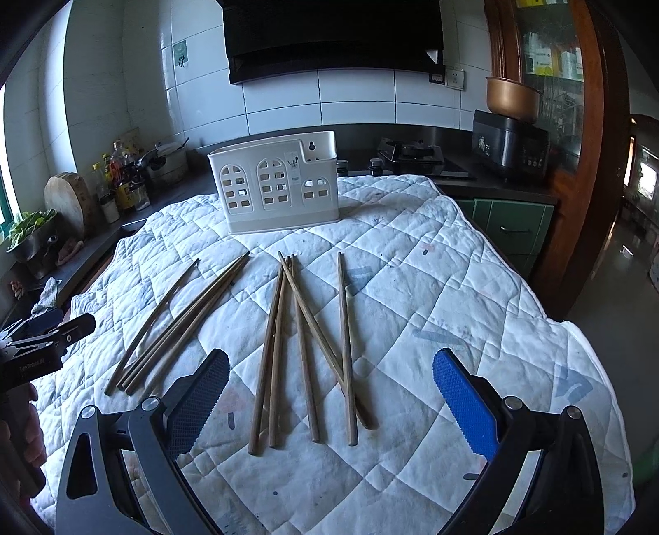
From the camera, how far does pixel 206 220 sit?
469 millimetres

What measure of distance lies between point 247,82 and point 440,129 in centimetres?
89.0

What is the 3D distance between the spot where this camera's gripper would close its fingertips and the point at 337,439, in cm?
8.1

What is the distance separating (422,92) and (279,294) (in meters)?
1.127

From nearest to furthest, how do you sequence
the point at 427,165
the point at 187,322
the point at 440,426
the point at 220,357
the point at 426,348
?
the point at 220,357 → the point at 440,426 → the point at 426,348 → the point at 187,322 → the point at 427,165

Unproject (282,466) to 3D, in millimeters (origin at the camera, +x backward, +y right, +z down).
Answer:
(-139, -31, 129)

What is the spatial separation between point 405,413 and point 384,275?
165mm

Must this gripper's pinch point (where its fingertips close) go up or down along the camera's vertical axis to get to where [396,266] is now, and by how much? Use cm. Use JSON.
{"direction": "up", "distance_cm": 5.4}

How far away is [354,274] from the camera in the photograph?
0.299 m

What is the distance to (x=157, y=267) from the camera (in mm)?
353

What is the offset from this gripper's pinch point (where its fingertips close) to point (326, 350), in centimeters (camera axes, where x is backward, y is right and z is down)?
(-8.3, -0.3, 2.4)

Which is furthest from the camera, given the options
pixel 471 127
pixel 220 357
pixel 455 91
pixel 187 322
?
pixel 471 127

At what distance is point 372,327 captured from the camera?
9.26 inches

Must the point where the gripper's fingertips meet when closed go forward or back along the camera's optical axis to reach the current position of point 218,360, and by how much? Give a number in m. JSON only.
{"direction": "back", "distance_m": 0.032}

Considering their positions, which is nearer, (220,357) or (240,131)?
(220,357)

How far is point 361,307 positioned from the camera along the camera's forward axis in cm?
25.6

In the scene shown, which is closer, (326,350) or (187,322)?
(326,350)

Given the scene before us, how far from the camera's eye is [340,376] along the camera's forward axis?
0.637 feet

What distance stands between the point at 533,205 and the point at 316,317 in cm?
84.5

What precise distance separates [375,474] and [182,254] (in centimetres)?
40.5

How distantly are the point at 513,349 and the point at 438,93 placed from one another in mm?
1164

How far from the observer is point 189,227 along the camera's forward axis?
45.5 cm

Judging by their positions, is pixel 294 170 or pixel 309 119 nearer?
pixel 294 170

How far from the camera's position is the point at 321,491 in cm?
12.4

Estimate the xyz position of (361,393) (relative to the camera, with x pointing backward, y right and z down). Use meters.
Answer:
(-0.184, 0.026, 0.088)

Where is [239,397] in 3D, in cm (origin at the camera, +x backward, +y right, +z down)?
(-18.5, -7.3, 9.6)

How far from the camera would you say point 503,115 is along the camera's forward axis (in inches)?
23.03
